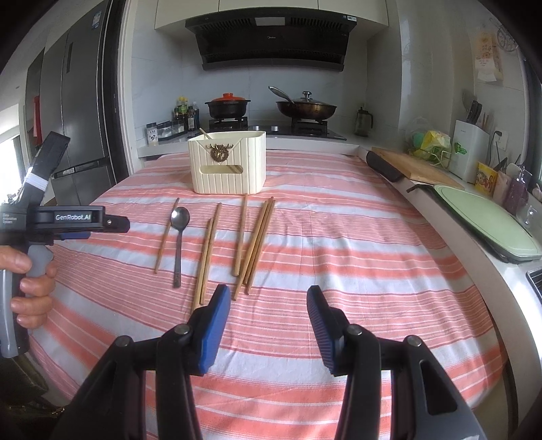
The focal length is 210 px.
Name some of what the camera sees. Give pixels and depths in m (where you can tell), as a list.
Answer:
- fridge (78,118)
- cutting board (416,166): 0.472 m
- metal spoon (178,242): 0.303 m
- cream utensil holder (227,164): 0.409 m
- table (338,237): 0.316 m
- pan (305,106): 0.847 m

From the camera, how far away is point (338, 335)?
7.1cm

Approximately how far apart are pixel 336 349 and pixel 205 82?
5.132 feet

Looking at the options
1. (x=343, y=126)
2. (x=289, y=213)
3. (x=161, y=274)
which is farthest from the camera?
(x=343, y=126)

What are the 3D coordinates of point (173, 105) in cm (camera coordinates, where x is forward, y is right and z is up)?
(107.5, -61.7, 84.8)

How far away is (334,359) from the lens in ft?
0.214

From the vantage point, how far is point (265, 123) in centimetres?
126.0

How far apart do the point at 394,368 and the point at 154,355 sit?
96 millimetres

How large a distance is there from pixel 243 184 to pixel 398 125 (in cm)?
85.1

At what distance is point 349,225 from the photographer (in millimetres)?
344

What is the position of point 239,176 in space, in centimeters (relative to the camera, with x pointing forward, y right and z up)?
(42.3, -5.8, 12.0)

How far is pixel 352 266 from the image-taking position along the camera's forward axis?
260mm

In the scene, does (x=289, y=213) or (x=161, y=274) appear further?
(x=289, y=213)

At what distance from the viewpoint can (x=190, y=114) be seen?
1.137 metres

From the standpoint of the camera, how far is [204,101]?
1181 mm

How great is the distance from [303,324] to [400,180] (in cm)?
46.2

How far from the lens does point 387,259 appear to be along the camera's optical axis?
10.65 inches

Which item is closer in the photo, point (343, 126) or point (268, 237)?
point (268, 237)
